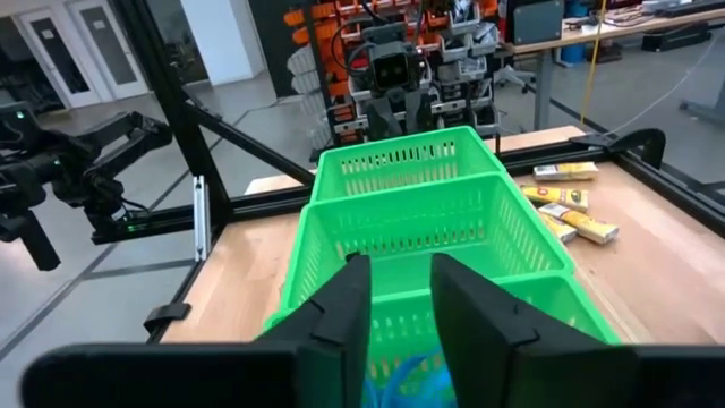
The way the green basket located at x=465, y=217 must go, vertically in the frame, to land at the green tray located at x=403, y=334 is down.
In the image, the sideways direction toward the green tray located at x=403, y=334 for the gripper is right.
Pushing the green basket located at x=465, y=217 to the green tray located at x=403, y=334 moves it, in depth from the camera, closer
